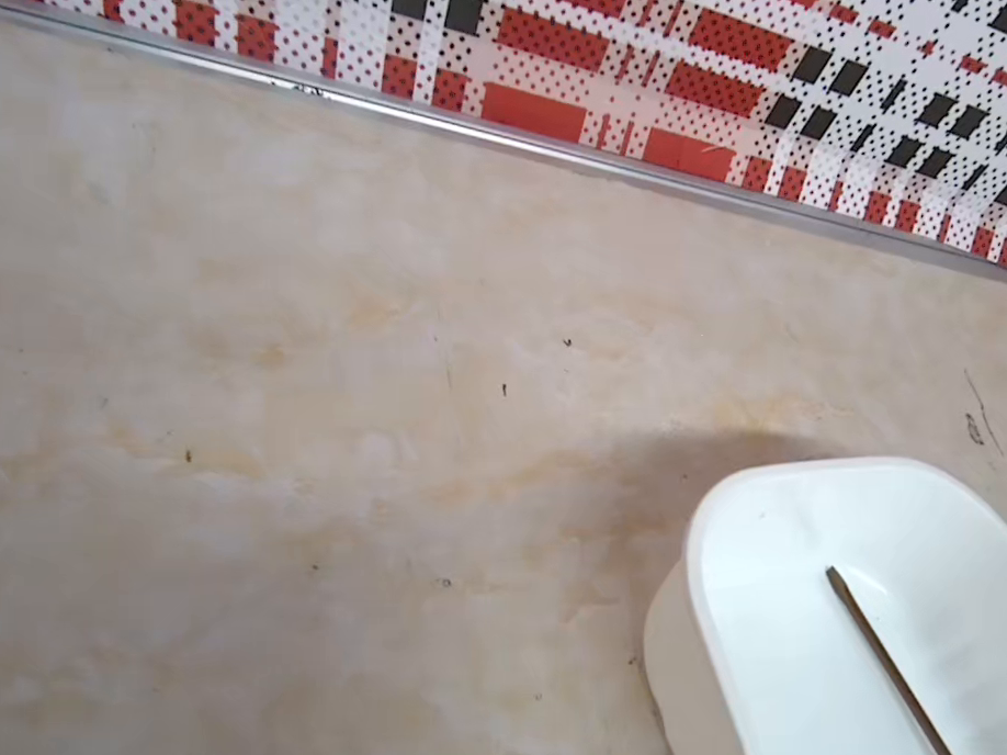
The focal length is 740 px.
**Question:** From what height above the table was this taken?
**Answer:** 24.4 centimetres

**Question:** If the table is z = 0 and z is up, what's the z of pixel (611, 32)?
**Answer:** 4.9 centimetres

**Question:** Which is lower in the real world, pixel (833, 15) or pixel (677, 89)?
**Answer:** Pixel (677, 89)

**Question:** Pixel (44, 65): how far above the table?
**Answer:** 0.0 centimetres

